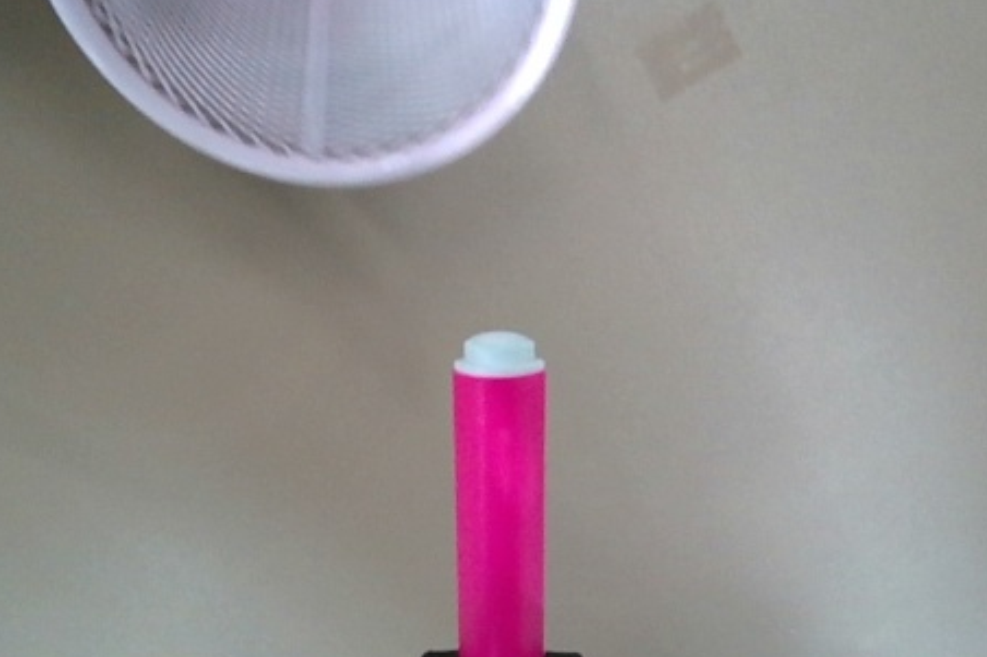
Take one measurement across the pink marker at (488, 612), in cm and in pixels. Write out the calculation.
True size: about 1.5 cm
Edge pixels: (457, 612), (544, 612)
Size in pixels = 544 - 457 = 87 px
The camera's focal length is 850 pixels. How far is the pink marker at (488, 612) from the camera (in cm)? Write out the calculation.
Distance = focal length * true size / size in pixels = 850 * 1.5 / 87 = 14.7 cm
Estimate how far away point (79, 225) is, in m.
0.277
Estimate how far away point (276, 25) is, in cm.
19.5
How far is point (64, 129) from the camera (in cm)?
25.3
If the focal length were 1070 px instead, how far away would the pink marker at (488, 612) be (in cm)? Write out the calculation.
Distance = focal length * true size / size in pixels = 1070 * 1.5 / 87 = 18.4 cm
